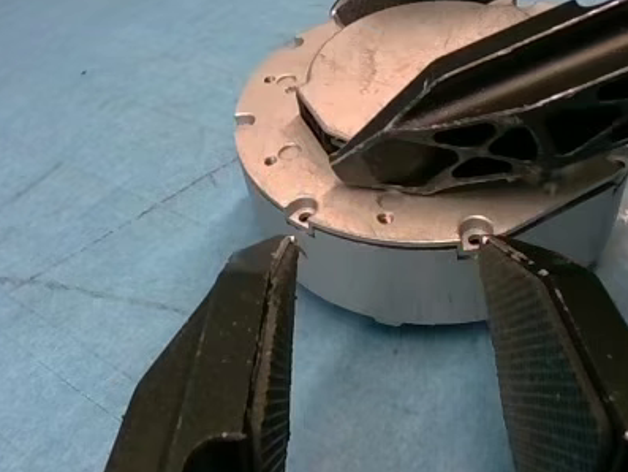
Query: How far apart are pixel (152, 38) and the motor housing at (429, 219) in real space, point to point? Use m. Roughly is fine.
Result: Best guess: 0.20 m.
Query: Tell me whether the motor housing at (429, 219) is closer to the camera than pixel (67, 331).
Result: yes
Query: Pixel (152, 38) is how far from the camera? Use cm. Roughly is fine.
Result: Close to 27 cm.
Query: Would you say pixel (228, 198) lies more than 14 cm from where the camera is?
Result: yes
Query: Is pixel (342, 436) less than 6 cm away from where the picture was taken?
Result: no
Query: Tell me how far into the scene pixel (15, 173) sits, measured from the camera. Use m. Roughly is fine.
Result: The camera is 0.20 m from pixel (15, 173).
